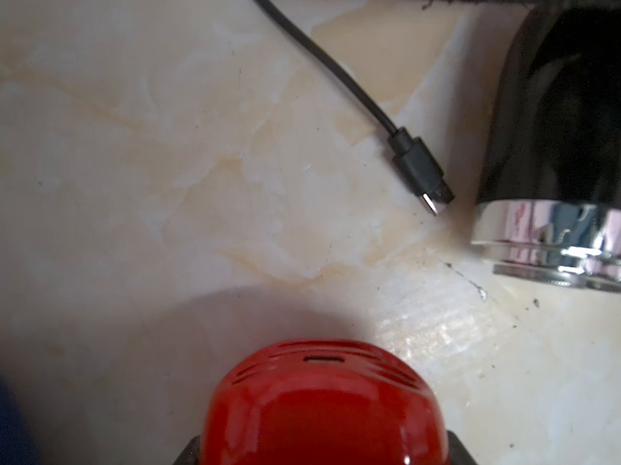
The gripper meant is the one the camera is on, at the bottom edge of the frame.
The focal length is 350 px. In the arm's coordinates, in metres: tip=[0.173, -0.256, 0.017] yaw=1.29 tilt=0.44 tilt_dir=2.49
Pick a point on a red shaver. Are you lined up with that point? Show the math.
Red shaver: at (323, 406)
Spot straight below the gripper: (314, 461)
Error right in the picture ≈ -0.003 m
Error up in the picture ≈ 0.028 m
Picture right, in the arm's axes = (cos(yaw), sin(yaw)) = (cos(1.29), sin(1.29)) = (0.277, 0.961)
Picture up, in the arm's axes = (-sin(yaw), cos(yaw)) = (-0.961, 0.277)
Move = error right · picture right + error up · picture up = -0.003 · (0.277, 0.961) + 0.028 · (-0.961, 0.277) = (-0.028, 0.005) m
Target = tip + move = (0.173, -0.256) + (-0.028, 0.005) = (0.145, -0.251) m
Distance to move = √((-0.028)² + 0.005²) = 0.028 m
Lined up (within 0.02 m)? 0.028 ≥ 0.02, so no
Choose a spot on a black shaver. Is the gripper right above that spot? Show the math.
Black shaver: at (604, 122)
Spot straight below the gripper: (314, 461)
Error right in the picture ≈ 0.061 m
Error up in the picture ≈ 0.079 m
Picture right, in the arm's axes = (cos(yaw), sin(yaw)) = (cos(1.29), sin(1.29)) = (0.277, 0.961)
Picture up, in the arm's axes = (-sin(yaw), cos(yaw)) = (-0.961, 0.277)
Move = error right · picture right + error up · picture up = 0.061 · (0.277, 0.961) + 0.079 · (-0.961, 0.277) = (-0.059, 0.081) m
Target = tip + move = (0.173, -0.256) + (-0.059, 0.081) = (0.114, -0.175) m
Distance to move = √((-0.059)² + 0.081²) = 0.100 m
Lined up (within 0.02 m)? 0.100 ≥ 0.02, so no
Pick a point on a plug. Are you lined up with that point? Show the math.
Plug: at (418, 168)
Spot straight below the gripper: (314, 461)
Error right in the picture ≈ 0.030 m
Error up in the picture ≈ 0.073 m
Picture right, in the arm's axes = (cos(yaw), sin(yaw)) = (cos(1.29), sin(1.29)) = (0.277, 0.961)
Picture up, in the arm's axes = (-sin(yaw), cos(yaw)) = (-0.961, 0.277)
Move = error right · picture right + error up · picture up = 0.030 · (0.277, 0.961) + 0.073 · (-0.961, 0.277) = (-0.062, 0.049) m
Target = tip + move = (0.173, -0.256) + (-0.062, 0.049) = (0.111, -0.207) m
Distance to move = √((-0.062)² + 0.049²) = 0.079 m
Lined up (within 0.02 m)? 0.079 ≥ 0.02, so no
